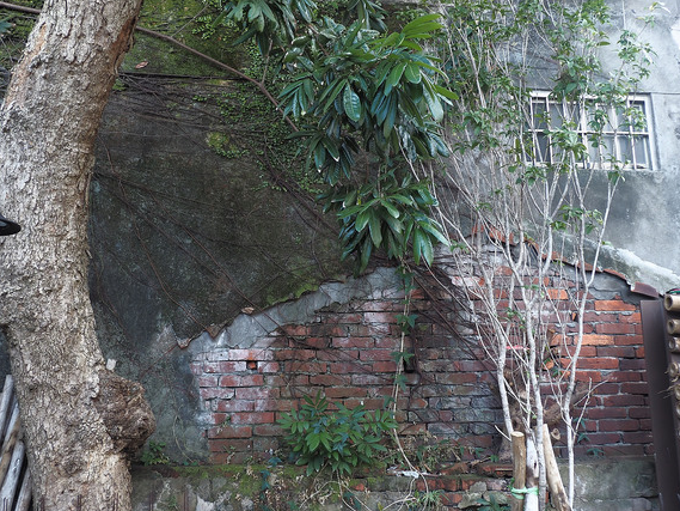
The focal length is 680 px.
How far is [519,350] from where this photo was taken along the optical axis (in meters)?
4.27

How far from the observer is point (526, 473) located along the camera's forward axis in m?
3.57

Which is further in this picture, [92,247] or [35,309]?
[92,247]

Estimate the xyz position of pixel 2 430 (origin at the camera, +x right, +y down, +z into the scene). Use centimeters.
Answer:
(-192, 100, 382)

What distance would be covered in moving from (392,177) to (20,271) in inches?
79.8

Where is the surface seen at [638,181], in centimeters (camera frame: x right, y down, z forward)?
(227, -57, 527)

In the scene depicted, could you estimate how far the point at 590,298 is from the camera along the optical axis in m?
4.90

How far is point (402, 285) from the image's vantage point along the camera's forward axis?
4.72 m

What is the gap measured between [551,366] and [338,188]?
1879 mm

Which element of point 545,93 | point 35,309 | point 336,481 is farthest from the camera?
point 545,93

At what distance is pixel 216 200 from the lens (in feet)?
15.5

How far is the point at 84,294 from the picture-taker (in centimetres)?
334

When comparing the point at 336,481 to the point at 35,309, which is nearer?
the point at 35,309

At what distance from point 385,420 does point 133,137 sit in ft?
8.48

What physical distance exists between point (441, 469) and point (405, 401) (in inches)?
18.8

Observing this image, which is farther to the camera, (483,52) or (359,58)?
(483,52)

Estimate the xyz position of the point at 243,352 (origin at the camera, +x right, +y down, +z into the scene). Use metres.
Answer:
(-0.64, 0.64, 4.48)

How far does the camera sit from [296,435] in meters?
4.23

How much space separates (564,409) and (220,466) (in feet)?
6.78

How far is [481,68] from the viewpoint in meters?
4.55

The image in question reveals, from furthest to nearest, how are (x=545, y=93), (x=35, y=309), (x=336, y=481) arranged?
(x=545, y=93) > (x=336, y=481) > (x=35, y=309)

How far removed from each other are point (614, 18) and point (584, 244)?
195 cm

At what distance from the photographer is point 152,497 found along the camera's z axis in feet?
12.9
